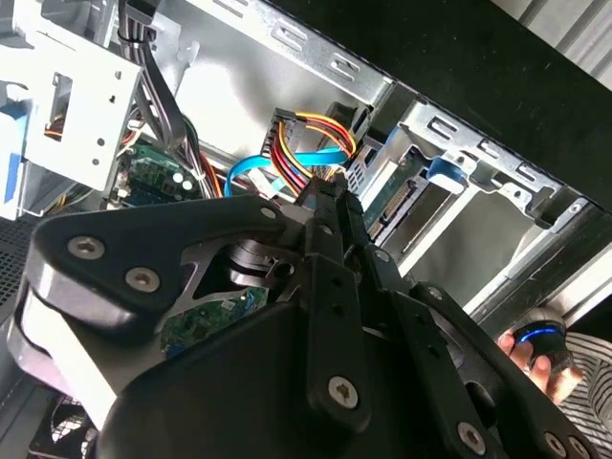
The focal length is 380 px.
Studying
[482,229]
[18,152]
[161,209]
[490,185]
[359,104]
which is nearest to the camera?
[161,209]

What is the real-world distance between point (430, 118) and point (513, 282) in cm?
10.2

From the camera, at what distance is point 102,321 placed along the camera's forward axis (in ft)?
0.219

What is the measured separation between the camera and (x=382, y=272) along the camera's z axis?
0.118 m

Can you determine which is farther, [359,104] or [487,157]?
[359,104]

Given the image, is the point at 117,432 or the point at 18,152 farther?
the point at 18,152

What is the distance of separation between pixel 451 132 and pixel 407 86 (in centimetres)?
2.9

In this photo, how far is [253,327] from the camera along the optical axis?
0.077 m

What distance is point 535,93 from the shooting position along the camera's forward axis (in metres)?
0.139

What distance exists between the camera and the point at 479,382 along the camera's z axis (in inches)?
3.84

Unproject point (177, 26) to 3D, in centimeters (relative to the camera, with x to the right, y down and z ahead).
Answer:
(-7.6, -12.1, 22.6)

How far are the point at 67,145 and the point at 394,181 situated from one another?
0.490 feet

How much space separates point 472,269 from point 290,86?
0.194 meters

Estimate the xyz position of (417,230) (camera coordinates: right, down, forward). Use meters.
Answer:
(0.059, 0.002, 0.197)

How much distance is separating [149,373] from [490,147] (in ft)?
0.493

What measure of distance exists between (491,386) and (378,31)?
4.46 inches

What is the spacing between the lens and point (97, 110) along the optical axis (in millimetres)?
151

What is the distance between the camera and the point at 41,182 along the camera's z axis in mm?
191

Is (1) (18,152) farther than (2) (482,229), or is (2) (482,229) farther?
(2) (482,229)

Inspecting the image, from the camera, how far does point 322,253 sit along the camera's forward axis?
0.352 feet

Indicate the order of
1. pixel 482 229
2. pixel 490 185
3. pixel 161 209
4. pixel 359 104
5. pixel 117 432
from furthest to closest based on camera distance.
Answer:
pixel 359 104 > pixel 482 229 > pixel 490 185 > pixel 161 209 > pixel 117 432

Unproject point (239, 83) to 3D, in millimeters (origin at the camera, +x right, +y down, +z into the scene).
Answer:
(-52, -115, 303)

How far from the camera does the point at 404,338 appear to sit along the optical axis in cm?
8.6
